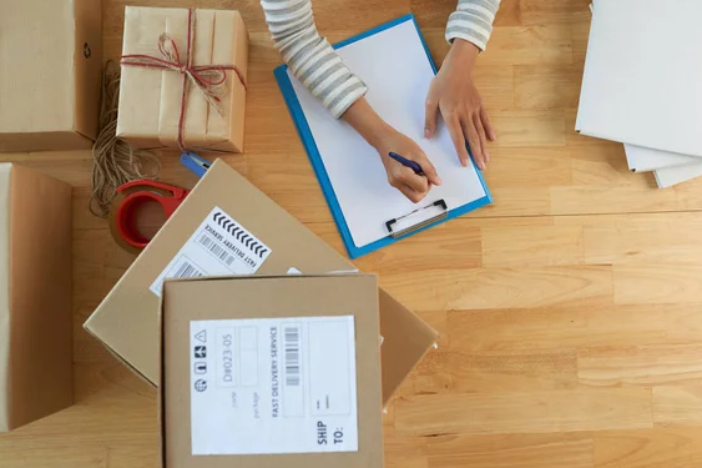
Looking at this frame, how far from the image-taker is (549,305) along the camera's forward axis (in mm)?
781

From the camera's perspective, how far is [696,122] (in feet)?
2.52

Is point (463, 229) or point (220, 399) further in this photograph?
point (463, 229)

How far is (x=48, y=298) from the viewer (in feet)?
2.23

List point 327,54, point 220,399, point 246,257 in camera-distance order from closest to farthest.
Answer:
point 220,399 < point 246,257 < point 327,54

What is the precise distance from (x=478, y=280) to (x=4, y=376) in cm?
56

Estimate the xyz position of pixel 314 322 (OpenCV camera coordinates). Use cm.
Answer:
(-3, 6, 41)

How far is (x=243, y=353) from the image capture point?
413 mm

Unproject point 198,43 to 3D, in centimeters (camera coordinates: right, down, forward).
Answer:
(-18, -22, 68)

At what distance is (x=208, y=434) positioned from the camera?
16.3 inches

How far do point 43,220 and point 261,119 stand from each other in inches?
11.5

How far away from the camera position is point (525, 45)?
806mm

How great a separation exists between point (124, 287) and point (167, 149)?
0.25 metres

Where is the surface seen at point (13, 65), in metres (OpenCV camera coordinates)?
(-0.39, -0.20, 0.68)

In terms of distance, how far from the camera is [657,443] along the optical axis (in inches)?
30.6

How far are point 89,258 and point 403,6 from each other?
0.54 metres

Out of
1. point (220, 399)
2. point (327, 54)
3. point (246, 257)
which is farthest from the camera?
point (327, 54)

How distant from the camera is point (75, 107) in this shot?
0.69m

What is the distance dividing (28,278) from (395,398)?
459 millimetres

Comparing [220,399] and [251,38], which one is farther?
[251,38]

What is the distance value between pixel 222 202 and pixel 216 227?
0.09 feet

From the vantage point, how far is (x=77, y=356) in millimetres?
759
